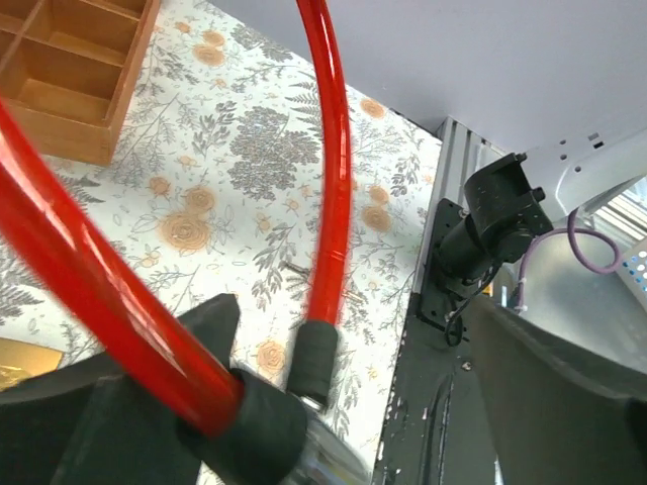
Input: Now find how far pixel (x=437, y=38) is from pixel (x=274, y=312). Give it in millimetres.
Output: 495 mm
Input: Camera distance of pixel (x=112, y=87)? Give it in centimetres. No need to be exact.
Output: 45 cm
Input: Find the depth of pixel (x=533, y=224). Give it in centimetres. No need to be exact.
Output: 40 cm
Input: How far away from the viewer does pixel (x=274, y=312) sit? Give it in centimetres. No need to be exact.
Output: 40 cm
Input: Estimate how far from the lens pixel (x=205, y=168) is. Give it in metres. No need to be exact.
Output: 0.47 m
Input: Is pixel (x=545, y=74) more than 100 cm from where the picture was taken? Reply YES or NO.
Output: NO
